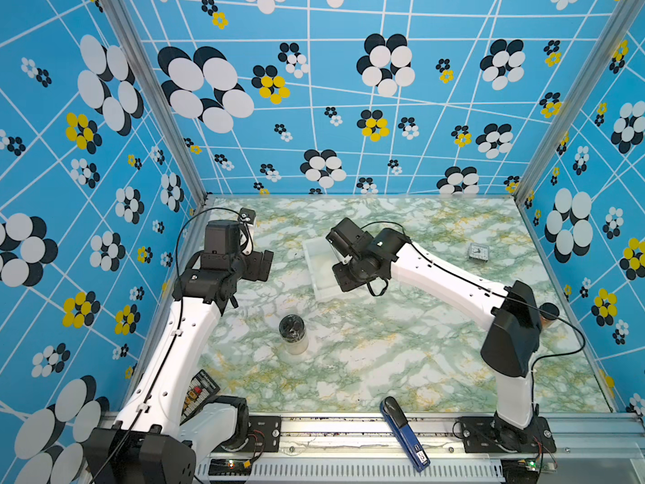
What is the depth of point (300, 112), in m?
1.016
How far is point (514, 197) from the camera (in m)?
1.230
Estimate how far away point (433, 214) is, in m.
1.171
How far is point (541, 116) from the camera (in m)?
1.007
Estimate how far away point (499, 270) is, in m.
1.021
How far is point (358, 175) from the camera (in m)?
1.200
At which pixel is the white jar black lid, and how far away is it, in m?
(292, 328), 0.797 m
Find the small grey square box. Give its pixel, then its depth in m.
(480, 252), 1.041 m
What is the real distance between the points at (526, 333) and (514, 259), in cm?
59.6
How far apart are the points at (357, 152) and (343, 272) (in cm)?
52.5
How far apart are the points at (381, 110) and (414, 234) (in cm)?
41.2
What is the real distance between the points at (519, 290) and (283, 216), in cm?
83.3
